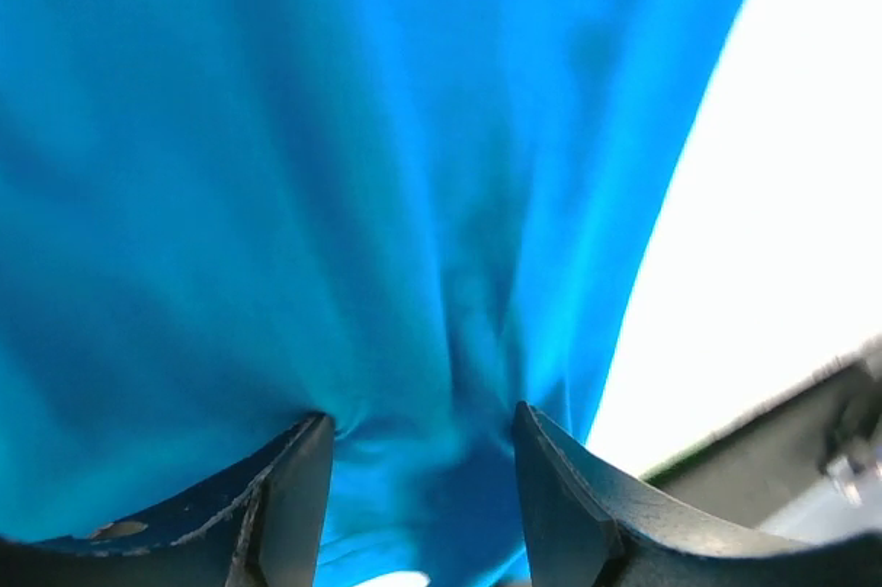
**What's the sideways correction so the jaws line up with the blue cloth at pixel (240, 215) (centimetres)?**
left 3.6 centimetres

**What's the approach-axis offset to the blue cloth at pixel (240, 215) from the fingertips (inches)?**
roughly 0.5 inches

